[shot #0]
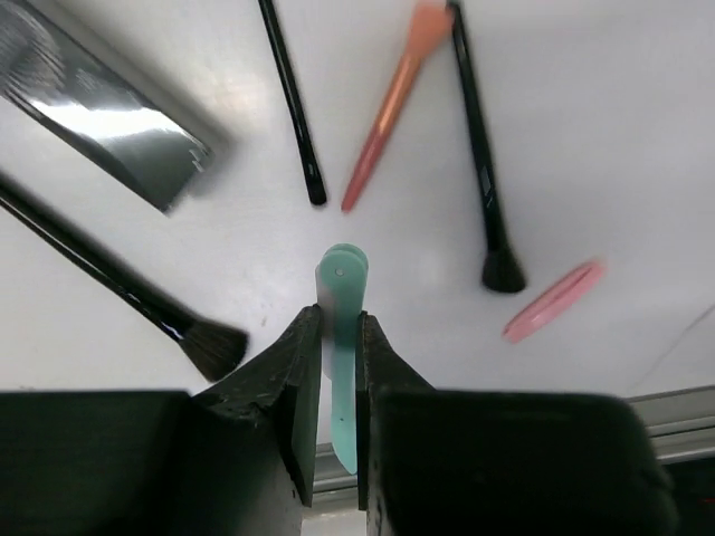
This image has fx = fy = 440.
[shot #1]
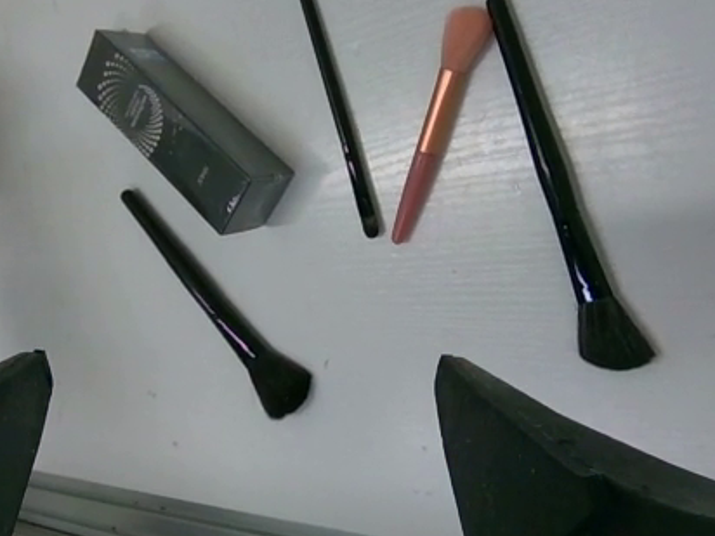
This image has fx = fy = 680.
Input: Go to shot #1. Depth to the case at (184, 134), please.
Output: Looks like 38.0 cm.
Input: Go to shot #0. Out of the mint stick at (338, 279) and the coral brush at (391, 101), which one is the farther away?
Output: The coral brush, by depth.
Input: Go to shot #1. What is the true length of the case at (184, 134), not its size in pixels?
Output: Best guess, 15.3 cm.
